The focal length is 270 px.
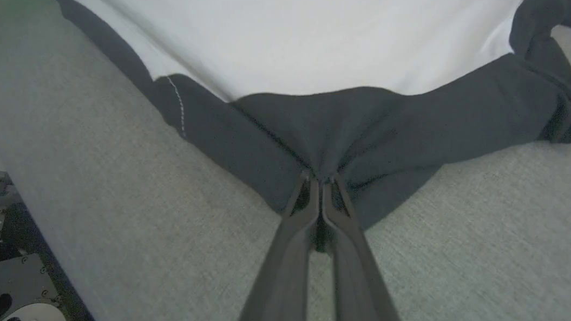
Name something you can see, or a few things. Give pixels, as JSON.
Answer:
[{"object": "garment", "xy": [374, 126]}]

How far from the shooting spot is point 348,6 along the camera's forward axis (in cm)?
22.3

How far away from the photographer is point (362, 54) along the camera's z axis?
0.663 feet

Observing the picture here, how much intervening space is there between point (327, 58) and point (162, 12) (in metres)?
0.132

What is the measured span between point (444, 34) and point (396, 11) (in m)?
0.045

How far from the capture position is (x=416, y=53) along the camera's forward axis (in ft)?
0.651

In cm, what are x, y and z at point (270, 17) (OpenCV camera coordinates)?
(-1.3, -11.9, 21.7)

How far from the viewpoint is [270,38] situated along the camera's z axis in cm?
20.8

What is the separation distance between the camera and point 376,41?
8.13 inches

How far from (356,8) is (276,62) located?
93 millimetres

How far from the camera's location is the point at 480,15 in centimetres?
20.5

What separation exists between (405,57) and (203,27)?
0.520ft

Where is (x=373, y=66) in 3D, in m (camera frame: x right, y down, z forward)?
(0.067, -0.073, 0.197)

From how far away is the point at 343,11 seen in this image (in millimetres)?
221

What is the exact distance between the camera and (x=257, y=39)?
0.207 meters
